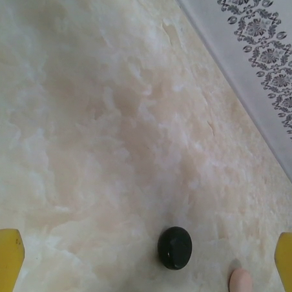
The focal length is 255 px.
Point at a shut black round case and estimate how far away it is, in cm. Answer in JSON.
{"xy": [175, 247], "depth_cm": 29.2}
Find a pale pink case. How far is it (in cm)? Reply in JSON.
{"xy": [240, 283], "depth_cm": 39.2}
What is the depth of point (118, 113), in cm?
27.7
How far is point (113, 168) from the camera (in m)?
0.266
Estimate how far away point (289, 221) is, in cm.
63.0
